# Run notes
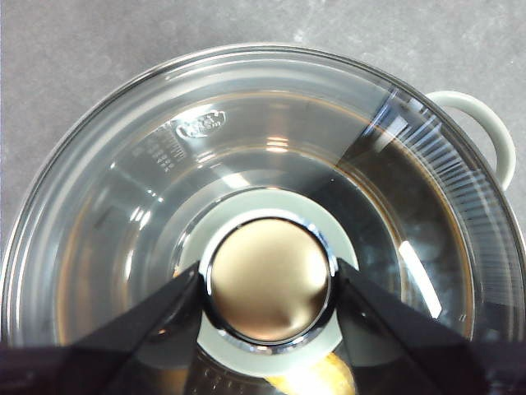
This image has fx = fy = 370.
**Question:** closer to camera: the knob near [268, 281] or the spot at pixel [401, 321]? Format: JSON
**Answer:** {"answer": "spot at pixel [401, 321]"}

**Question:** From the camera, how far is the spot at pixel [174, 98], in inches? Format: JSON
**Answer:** {"answer_in": 6.5}

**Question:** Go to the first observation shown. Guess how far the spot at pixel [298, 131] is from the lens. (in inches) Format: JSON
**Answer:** {"answer_in": 7.1}

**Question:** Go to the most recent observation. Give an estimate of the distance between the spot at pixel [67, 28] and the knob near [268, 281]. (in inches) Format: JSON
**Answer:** {"answer_in": 14.1}

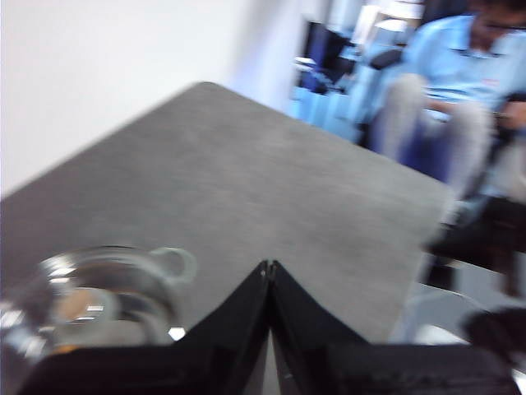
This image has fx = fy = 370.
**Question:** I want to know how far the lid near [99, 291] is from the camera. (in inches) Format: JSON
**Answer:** {"answer_in": 17.4}

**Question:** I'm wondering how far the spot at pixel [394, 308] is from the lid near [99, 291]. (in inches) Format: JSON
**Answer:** {"answer_in": 19.4}

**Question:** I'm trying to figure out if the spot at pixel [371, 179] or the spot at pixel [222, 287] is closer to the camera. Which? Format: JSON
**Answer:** {"answer": "spot at pixel [222, 287]"}

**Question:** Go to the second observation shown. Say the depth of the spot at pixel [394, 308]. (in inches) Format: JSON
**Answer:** {"answer_in": 26.6}

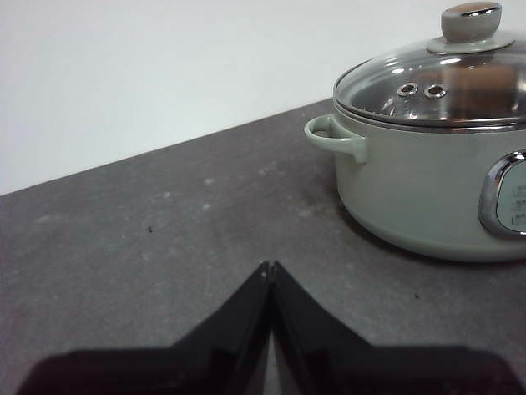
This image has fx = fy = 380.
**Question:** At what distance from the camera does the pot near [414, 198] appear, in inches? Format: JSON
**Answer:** {"answer_in": 12.3}

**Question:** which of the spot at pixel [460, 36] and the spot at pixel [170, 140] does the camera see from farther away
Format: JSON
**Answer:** {"answer": "spot at pixel [170, 140]"}

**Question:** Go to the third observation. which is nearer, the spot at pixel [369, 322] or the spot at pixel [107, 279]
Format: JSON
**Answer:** {"answer": "spot at pixel [369, 322]"}

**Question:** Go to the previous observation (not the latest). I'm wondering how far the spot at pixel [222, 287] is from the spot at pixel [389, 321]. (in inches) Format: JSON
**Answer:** {"answer_in": 11.8}

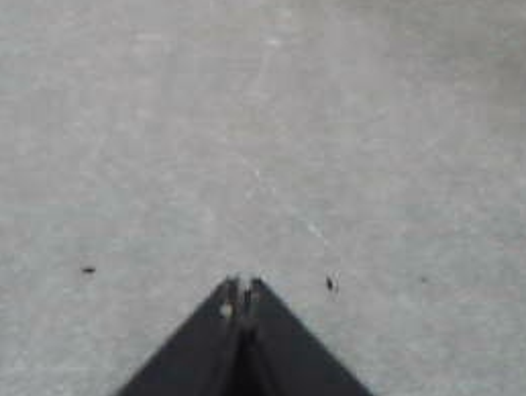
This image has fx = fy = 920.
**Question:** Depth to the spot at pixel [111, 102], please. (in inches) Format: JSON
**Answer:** {"answer_in": 13.7}

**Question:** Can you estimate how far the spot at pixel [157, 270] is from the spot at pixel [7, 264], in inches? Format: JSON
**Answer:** {"answer_in": 1.8}

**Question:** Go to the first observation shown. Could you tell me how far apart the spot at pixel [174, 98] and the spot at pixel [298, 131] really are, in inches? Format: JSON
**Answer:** {"answer_in": 2.3}

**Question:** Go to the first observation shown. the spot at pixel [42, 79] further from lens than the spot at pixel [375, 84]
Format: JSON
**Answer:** {"answer": true}

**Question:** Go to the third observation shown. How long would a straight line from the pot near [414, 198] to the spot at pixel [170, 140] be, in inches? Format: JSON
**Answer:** {"answer_in": 21.6}

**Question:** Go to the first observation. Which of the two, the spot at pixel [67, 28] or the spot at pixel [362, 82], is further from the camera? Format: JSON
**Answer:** {"answer": "spot at pixel [67, 28]"}

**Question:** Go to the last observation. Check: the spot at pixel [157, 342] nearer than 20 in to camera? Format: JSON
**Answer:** {"answer": true}

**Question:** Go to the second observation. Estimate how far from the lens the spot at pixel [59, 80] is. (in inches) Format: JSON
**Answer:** {"answer_in": 28.8}

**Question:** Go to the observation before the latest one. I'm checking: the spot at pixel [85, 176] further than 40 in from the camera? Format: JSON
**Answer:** {"answer": false}

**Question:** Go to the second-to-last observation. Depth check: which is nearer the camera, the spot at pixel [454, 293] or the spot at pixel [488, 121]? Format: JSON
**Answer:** {"answer": "spot at pixel [488, 121]"}

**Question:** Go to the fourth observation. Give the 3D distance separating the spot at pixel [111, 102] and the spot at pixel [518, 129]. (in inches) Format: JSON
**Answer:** {"answer_in": 6.0}

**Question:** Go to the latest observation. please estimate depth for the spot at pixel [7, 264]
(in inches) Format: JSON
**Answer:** {"answer_in": 11.2}

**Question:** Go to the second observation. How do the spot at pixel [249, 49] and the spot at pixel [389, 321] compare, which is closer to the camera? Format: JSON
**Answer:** {"answer": "spot at pixel [389, 321]"}

